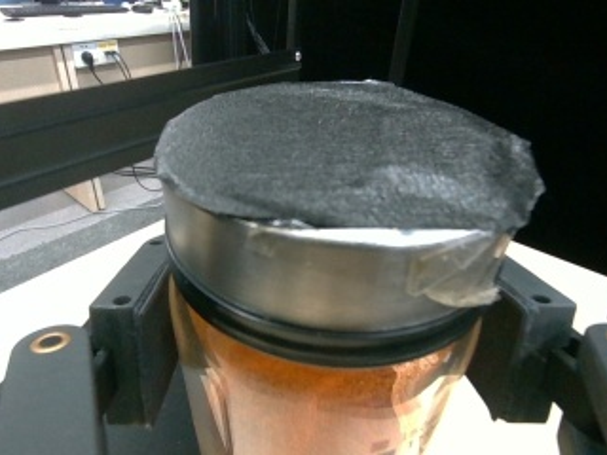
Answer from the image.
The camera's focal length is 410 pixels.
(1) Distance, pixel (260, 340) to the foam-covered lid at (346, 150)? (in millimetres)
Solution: 34 millimetres
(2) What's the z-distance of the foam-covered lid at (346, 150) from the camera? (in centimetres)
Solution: 7.1 centimetres
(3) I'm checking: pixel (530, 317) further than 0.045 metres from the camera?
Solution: Yes
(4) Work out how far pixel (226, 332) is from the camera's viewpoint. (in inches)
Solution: 2.5 inches
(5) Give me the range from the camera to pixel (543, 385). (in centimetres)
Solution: 7.9 centimetres
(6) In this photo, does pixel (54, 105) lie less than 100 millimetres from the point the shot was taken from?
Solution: No
